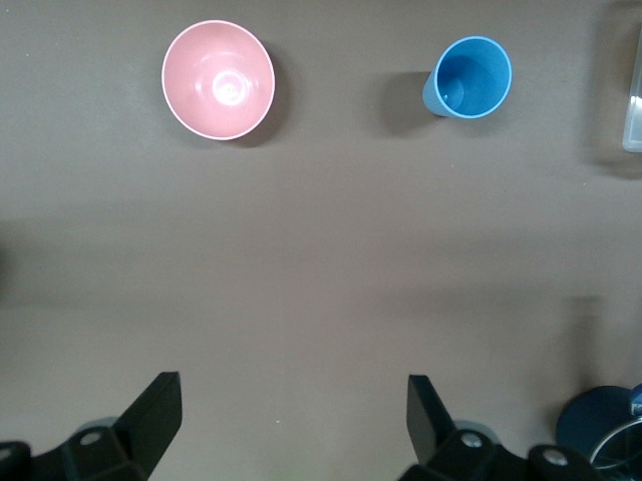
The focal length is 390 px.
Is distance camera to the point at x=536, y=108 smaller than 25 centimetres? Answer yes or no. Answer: No
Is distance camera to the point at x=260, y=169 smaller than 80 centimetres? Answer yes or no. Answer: Yes
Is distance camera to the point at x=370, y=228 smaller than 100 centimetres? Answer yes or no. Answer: Yes
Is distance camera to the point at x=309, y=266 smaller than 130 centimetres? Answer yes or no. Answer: Yes
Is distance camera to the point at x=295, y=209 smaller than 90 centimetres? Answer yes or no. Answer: Yes
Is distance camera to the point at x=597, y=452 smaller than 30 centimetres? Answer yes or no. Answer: No
